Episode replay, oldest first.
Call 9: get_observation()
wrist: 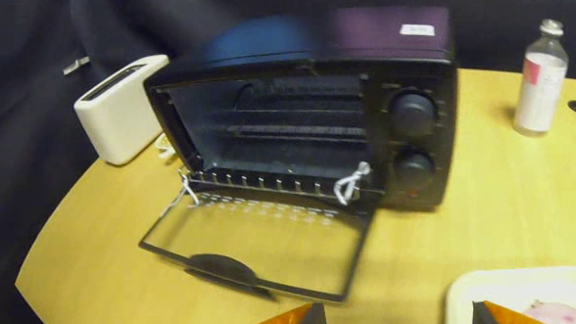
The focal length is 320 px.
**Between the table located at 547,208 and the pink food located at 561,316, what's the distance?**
About 15.8 centimetres.

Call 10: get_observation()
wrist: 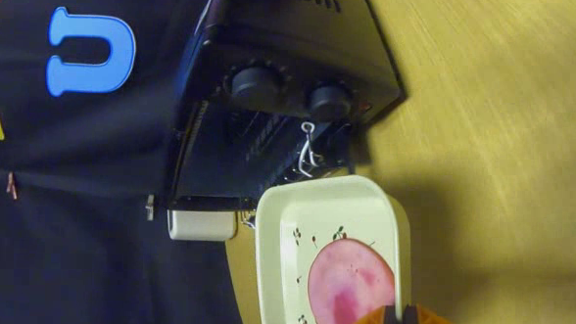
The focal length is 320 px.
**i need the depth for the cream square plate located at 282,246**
About 24.4 centimetres.

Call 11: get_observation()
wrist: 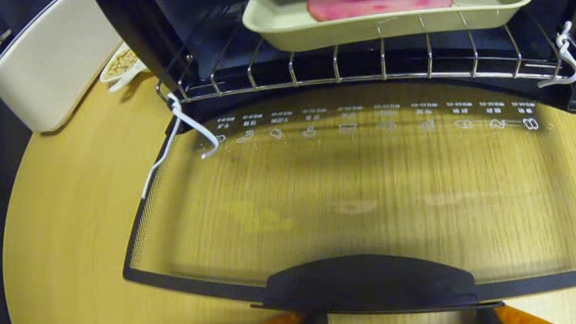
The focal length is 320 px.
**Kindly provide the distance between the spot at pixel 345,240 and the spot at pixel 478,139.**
About 11.7 centimetres.

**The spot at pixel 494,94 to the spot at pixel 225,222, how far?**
About 22.1 centimetres.

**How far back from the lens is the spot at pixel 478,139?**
About 18.5 centimetres.

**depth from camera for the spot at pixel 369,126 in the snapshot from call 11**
About 21.7 centimetres.

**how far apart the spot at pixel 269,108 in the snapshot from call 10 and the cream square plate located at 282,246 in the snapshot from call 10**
About 12.6 centimetres.

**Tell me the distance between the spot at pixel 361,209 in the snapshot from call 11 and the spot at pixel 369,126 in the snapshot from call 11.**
About 6.9 centimetres.

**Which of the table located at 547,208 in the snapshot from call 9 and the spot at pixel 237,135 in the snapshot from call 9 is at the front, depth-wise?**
The table located at 547,208 in the snapshot from call 9.

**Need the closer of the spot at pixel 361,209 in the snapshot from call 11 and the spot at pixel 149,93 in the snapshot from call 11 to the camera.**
The spot at pixel 361,209 in the snapshot from call 11.

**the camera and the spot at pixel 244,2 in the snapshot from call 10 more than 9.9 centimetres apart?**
Yes.

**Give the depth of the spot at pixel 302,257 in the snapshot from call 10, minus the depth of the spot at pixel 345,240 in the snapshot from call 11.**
4.2 centimetres.

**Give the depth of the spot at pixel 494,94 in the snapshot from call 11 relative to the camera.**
About 19.7 centimetres.

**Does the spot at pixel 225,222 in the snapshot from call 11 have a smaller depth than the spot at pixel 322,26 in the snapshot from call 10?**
Yes.

